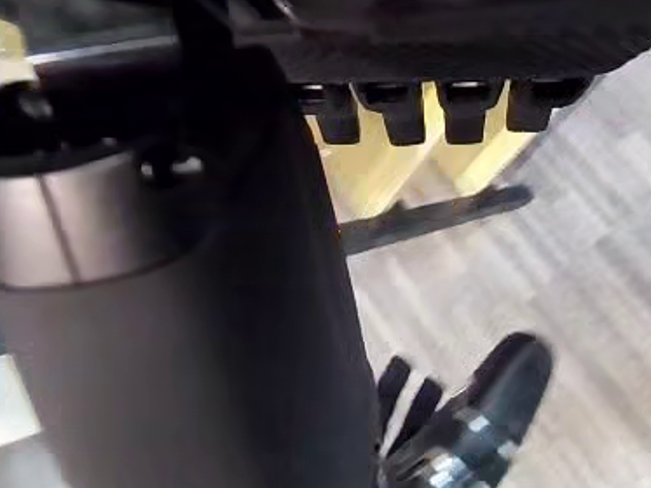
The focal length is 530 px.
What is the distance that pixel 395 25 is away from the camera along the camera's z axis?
0.177 feet

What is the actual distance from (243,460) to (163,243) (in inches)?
1.08

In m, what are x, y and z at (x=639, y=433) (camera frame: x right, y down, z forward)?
(0.383, 0.233, 0.604)

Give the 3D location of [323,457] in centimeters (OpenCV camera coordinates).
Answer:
(0.0, 2.7, 6.9)

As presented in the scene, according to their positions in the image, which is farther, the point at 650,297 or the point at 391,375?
the point at 650,297

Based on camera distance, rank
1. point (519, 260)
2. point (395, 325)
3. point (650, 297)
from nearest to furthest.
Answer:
point (650, 297)
point (519, 260)
point (395, 325)

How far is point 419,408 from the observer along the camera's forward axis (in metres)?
0.295

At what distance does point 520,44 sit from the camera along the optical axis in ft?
0.193

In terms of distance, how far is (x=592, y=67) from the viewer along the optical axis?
6.7 cm

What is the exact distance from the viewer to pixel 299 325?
62 millimetres

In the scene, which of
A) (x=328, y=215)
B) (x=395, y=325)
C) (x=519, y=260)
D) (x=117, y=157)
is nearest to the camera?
(x=117, y=157)

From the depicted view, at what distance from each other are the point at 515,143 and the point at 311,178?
545 millimetres

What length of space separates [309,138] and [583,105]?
0.619 metres

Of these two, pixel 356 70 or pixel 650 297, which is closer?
pixel 356 70

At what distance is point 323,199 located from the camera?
0.069 metres

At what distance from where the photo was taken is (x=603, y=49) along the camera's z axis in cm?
6.1

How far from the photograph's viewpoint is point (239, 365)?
5.8 centimetres

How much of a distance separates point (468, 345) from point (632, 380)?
22.7 centimetres

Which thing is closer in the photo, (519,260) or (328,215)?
(328,215)

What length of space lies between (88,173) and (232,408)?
1.10 inches

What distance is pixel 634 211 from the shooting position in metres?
0.562

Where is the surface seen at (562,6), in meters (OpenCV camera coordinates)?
(0.023, -0.024, 0.047)

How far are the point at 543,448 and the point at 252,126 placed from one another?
774mm
